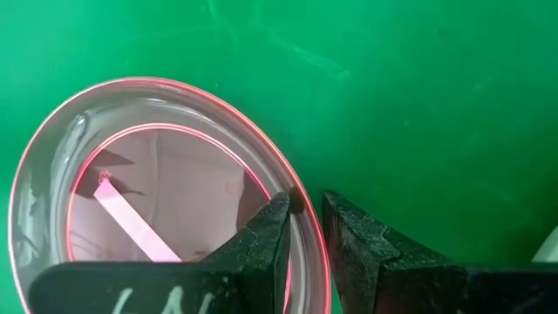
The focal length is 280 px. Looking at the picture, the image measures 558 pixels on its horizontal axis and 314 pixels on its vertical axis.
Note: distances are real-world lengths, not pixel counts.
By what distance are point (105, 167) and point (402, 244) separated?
13.9 centimetres

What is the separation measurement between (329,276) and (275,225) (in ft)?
0.18

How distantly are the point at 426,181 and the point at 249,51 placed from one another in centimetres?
8.6

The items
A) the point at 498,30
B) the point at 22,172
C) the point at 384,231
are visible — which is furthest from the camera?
the point at 22,172

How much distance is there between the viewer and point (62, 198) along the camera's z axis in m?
0.15

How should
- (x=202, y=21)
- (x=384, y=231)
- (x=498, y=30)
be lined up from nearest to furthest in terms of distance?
(x=384, y=231) < (x=498, y=30) < (x=202, y=21)

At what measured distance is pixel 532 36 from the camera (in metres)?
0.09

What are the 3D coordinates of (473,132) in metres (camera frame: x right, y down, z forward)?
(0.068, -0.010, 0.099)

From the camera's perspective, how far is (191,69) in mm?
124

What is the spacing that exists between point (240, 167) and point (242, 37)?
0.178 feet

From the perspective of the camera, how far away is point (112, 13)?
0.428 ft

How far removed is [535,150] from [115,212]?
0.18 m

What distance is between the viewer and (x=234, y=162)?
12.4 centimetres

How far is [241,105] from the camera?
12.0 cm

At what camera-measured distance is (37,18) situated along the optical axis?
14.2cm

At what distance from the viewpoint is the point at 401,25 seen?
0.10m

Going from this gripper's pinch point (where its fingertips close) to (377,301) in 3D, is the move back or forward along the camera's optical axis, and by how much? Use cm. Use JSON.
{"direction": "back", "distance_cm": 5.0}

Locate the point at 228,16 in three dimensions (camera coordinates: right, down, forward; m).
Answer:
(-0.022, -0.059, 0.116)

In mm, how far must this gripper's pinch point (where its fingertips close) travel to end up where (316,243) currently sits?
19

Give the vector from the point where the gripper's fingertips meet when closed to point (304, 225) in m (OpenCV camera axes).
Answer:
(0.000, 0.008, 0.008)

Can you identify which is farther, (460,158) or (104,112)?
(104,112)

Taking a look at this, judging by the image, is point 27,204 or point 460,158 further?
point 27,204

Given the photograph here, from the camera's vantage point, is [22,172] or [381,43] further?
[22,172]

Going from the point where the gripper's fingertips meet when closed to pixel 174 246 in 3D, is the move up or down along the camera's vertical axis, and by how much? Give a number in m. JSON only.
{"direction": "down", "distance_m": 0.023}

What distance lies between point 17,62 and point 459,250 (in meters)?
0.23

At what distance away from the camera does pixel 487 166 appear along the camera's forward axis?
0.10m

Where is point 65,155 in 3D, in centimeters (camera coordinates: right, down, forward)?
(-11.0, -0.2, 14.3)
